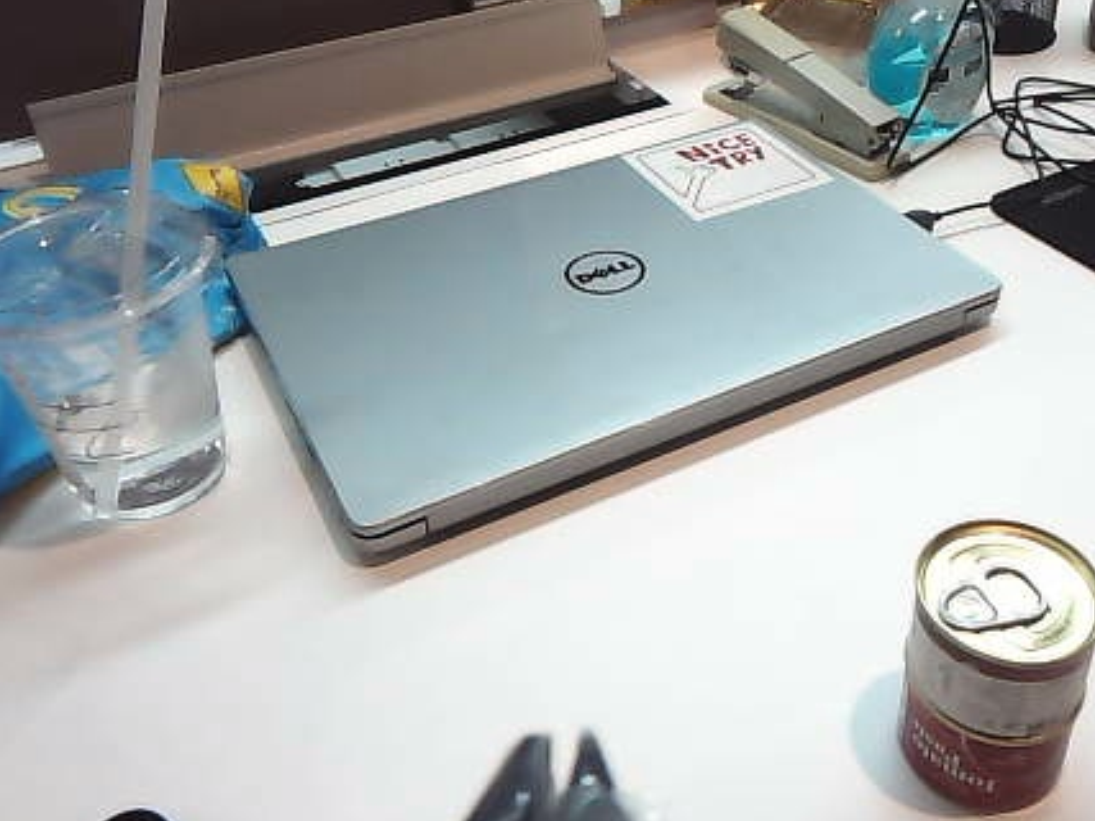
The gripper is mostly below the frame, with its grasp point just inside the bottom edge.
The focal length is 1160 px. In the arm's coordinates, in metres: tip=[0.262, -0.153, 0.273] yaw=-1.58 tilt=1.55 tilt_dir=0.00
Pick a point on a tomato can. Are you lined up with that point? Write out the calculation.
Tomato can: at (1006, 596)
Where the gripper would land if lowered vertically: below the picture
Error right in the picture ≈ 0.094 m
Error up in the picture ≈ 0.189 m
Picture right, in the arm's axes = (cos(yaw), sin(yaw)) = (cos(-1.58), sin(-1.58)) = (-0.009, -1.000)
Picture up, in the arm's axes = (-sin(yaw), cos(yaw)) = (1.000, -0.009)
Move = error right × picture right + error up × picture up = 0.094 × (-0.009, -1.000) + 0.189 × (1.000, -0.009) = (0.188, -0.096) m
Goal = tip + move = (0.262, -0.153) + (0.188, -0.096) = (0.450, -0.249) m
Distance to move = √(0.188² + (-0.096)²) = 0.211 m
Lined up (within 0.02 m)? 0.211 ≥ 0.02, so no
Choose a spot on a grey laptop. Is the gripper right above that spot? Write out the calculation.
Grey laptop: at (483, 350)
Where the gripper would land if lowered vertically: below the picture
Error right in the picture ≈ -0.091 m
Error up in the picture ≈ 0.378 m
Picture right, in the arm's axes = (cos(yaw), sin(yaw)) = (cos(-1.58), sin(-1.58)) = (-0.009, -1.000)
Picture up, in the arm's axes = (-sin(yaw), cos(yaw)) = (1.000, -0.009)
Move = error right × picture right + error up × picture up = -0.091 × (-0.009, -1.000) + 0.378 × (1.000, -0.009) = (0.379, 0.088) m
Goal = tip + move = (0.262, -0.153) + (0.379, 0.088) = (0.641, -0.065) m
Distance to move = √(0.379² + 0.088²) = 0.389 m
Lined up (within 0.02 m)? 0.389 ≥ 0.02, so no
